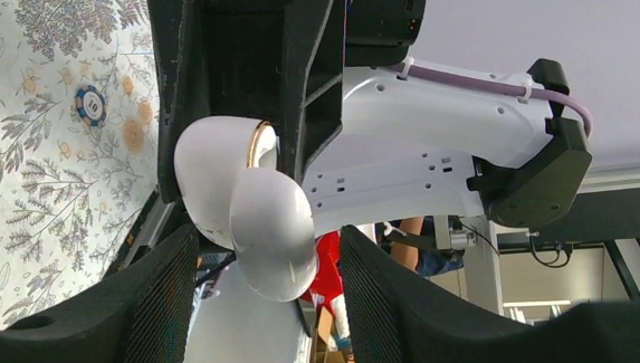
- What distance is the white charging case near column 222, row 175 from the camera at in cm?
- About 13.5 cm from the camera.
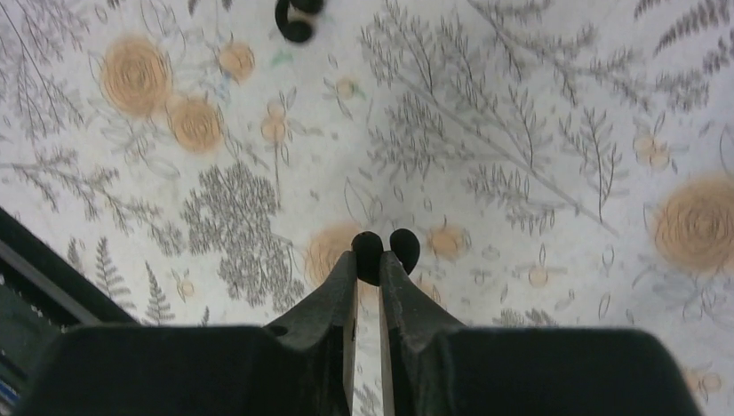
- What distance is pixel column 255, row 84 from the camera at in cm?
- About 19.4 cm from the camera.
